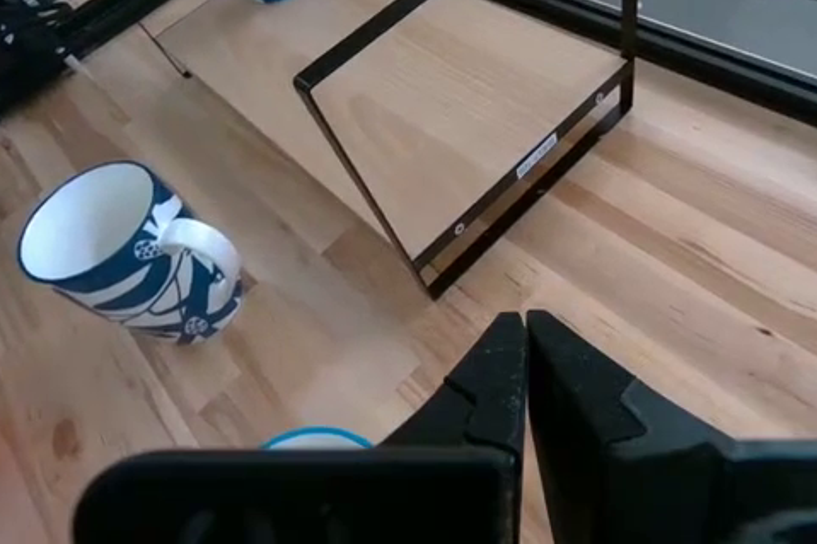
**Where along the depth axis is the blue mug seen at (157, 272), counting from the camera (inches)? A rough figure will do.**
12

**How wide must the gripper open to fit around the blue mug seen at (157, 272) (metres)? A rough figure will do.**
0.08

